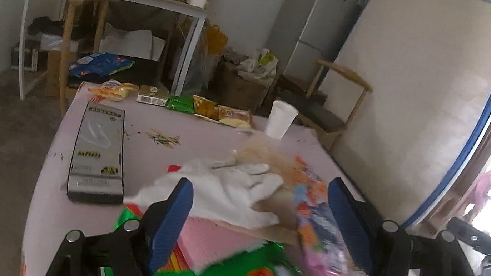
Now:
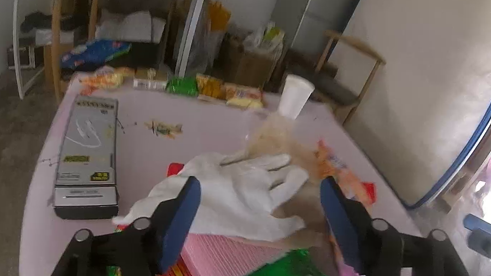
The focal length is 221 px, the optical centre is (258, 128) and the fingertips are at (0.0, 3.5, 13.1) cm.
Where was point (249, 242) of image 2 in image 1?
[231, 227]
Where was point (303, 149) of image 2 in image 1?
[282, 161]
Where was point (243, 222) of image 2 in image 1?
[227, 211]
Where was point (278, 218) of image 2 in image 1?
[256, 211]
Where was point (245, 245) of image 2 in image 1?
[227, 230]
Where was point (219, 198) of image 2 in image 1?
[209, 191]
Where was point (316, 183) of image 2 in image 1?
[291, 188]
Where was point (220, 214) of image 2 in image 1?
[209, 203]
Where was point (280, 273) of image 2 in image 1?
[256, 259]
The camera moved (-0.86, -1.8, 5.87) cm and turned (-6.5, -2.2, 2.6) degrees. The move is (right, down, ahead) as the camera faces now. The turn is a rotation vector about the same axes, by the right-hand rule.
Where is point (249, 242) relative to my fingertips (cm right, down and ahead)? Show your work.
Same point in image 1: (231, 227)
Lens distortion: large, but it has little effect on this depth
Corrected for the turn = (231, 227) rotated by (6.5, 2.2, -2.6) degrees = (244, 199)
Disparity in y = 199 - 242 = -43 px
Pixels from centre = 199 - 128 = 71 px
Depth = (focal length * move down - pixels from centre * move ahead) / disparity = (221 * (-1.8) - 71 * 5.87) / (-43) = (-397.8 - 416.77) / (-43) = -814.57 / (-43) = 18.9 cm
Right of the camera ≈ -0.8 cm
Down from the camera ≈ 10.8 cm
From the fingertips = (right, down, depth) - fingertips = (-0.8, 10.8, 18.9) - (0.0, 3.5, 13.1) = (-0.8, 7.3, 5.8) cm
Between the fingers? no
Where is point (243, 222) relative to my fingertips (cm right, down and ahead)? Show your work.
Same point in image 1: (227, 211)
Lens distortion: small
Corrected for the turn = (227, 211) rotated by (6.5, 2.2, -2.6) degrees = (240, 184)
Disparity in y = 184 - 222 = -38 px
Pixels from centre = 184 - 128 = 56 px
Depth = (focal length * move down - pixels from centre * move ahead) / disparity = (221 * (-1.8) - 56 * 5.87) / (-38) = (-397.8 - 328.72) / (-38) = -726.52 / (-38) = 19.1 cm
Right of the camera ≈ -1.4 cm
Down from the camera ≈ 8.8 cm
From the fingertips = (right, down, depth) - fingertips = (-1.4, 8.8, 19.1) - (0.0, 3.5, 13.1) = (-1.4, 5.3, 6.0) cm
Between the fingers? no
